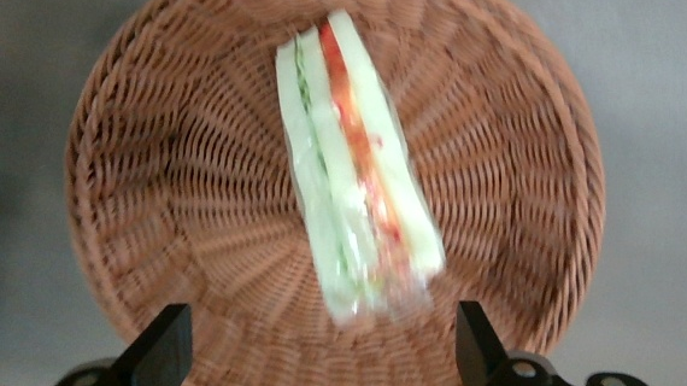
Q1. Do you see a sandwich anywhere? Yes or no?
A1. Yes

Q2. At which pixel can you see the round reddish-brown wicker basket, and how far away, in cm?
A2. column 156, row 132, 28 centimeters

